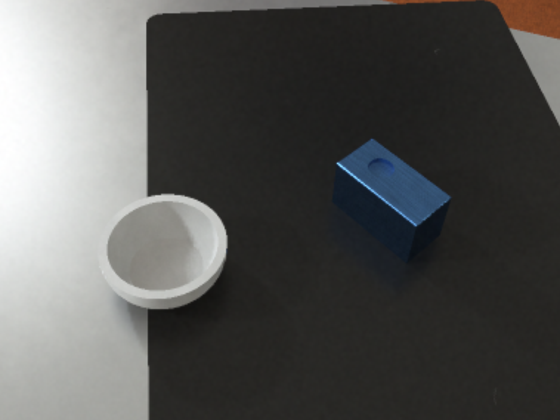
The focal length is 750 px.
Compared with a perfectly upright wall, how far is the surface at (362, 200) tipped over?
Roughly 0°.
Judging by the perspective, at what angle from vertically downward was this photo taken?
Roughly 38°.
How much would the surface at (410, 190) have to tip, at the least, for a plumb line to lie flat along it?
Roughly 90°.
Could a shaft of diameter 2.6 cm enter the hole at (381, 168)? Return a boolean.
False
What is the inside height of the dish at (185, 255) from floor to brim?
Roughly 2.3 cm.
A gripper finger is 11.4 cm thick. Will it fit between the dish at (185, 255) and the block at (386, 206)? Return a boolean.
False
